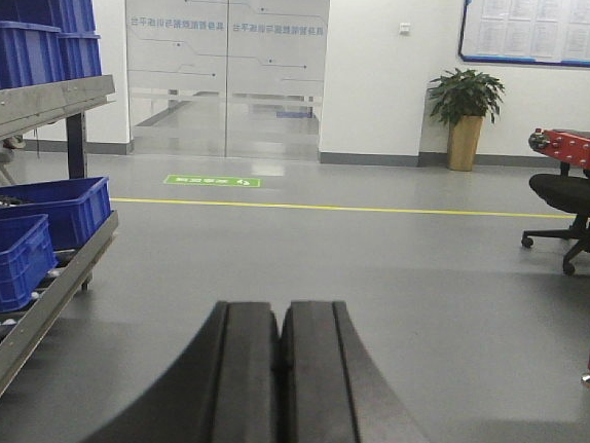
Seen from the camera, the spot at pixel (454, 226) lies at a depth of 3.23 metres.
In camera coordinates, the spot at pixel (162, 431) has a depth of 0.08 metres.
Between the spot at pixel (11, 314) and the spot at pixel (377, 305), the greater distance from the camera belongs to the spot at pixel (377, 305).
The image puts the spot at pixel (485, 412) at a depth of 1.59 metres.
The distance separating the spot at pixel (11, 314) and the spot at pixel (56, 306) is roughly 0.12 metres.
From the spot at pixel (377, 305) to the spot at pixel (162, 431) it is 2.16 metres.
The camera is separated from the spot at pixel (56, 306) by 1.39 metres.
